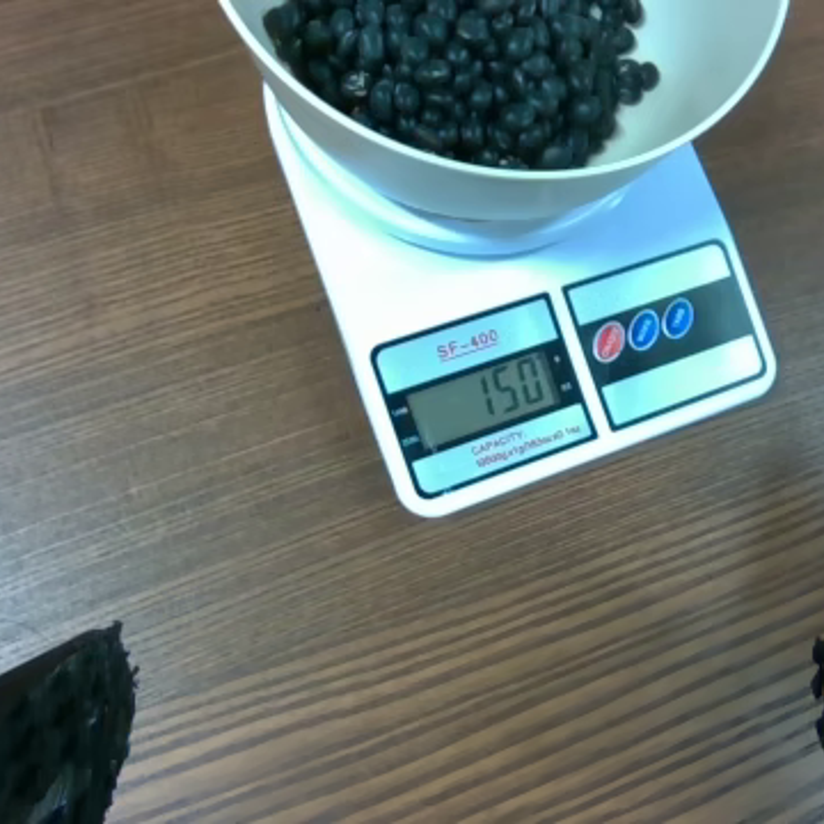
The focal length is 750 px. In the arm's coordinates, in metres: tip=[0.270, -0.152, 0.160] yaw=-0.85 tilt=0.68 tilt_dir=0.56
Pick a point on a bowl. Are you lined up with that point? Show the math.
Bowl: pixel (722, 92)
Going straight down, the gripper lands at: (424, 611)
Error right in the picture ≈ 0.074 m
Error up in the picture ≈ 0.147 m
Picture right, in the arm's axes = (cos(yaw), sin(yaw)) = (cos(-0.85), sin(-0.85)) = (0.660, -0.751)
Picture up, in the arm's axes = (-sin(yaw), cos(yaw)) = (0.751, 0.660)
Move = error right × picture right + error up × picture up = 0.074 × (0.660, -0.751) + 0.147 × (0.751, 0.660) = (0.159, 0.041) m
New position = tip + move = (0.270, -0.152) + (0.159, 0.041) = (0.429, -0.111) m
Length of the move = √(0.159² + 0.041²) = 0.164 m
Lined up (within 0.02 m)? 0.164 ≥ 0.02, so no
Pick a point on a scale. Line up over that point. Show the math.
Scale: pixel (678, 344)
Going straight down, the gripper lands at: (424, 611)
Error right in the picture ≈ 0.090 m
Error up in the picture ≈ 0.098 m
Picture right, in the arm's axes = (cos(yaw), sin(yaw)) = (cos(-0.85), sin(-0.85)) = (0.660, -0.751)
Picture up, in the arm's axes = (-sin(yaw), cos(yaw)) = (0.751, 0.660)
Move = error right × picture right + error up × picture up = 0.090 × (0.660, -0.751) + 0.098 × (0.751, 0.660) = (0.133, -0.003) m
New position = tip + move = (0.270, -0.152) + (0.133, -0.003) = (0.403, -0.155) m
Length of the move = √(0.133² + (-0.003)²) = 0.133 m
Lined up before the move (within 0.02 m)? 0.133 ≥ 0.02, so no
